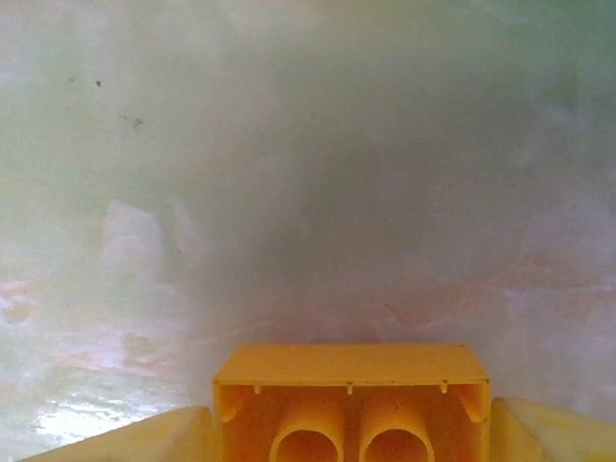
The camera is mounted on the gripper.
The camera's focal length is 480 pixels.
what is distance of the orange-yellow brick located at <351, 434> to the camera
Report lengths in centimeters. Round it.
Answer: Depth: 9 cm.
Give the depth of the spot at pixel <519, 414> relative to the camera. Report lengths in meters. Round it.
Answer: I'd say 0.08 m.
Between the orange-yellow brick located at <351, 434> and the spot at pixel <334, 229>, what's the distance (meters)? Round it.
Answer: Around 0.04 m, point to point.
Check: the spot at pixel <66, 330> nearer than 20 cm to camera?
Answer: yes
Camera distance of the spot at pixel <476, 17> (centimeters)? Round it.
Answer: The camera is 10 cm from the spot at pixel <476, 17>.
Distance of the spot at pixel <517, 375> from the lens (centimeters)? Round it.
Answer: Looks like 10 cm.
